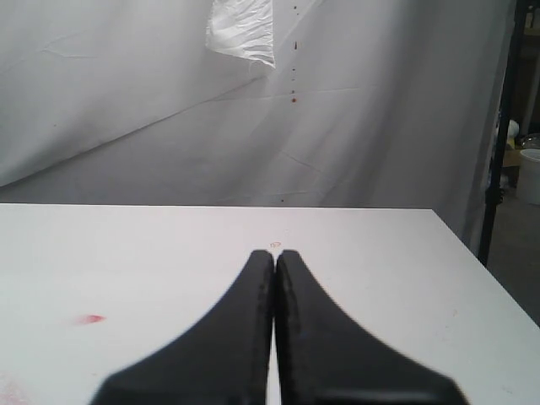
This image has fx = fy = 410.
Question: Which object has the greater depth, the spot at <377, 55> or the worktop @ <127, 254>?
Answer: the spot at <377, 55>

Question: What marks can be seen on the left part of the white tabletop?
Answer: Reddish smudges

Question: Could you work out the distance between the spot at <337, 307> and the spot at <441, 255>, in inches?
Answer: approx. 22 in

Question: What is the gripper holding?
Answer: Nothing

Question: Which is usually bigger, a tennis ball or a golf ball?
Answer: A tennis ball

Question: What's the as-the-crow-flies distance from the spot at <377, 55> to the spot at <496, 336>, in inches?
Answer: approx. 25 in

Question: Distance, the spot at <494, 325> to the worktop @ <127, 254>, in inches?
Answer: approx. 18 in

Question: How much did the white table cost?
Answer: Can't tell from the photo

